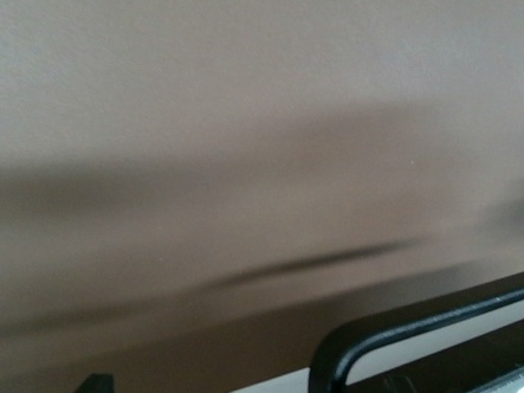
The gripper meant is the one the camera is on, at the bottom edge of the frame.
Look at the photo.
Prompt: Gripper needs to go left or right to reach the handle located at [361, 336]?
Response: right

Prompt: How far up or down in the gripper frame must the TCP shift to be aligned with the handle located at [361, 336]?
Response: 2.1 cm up

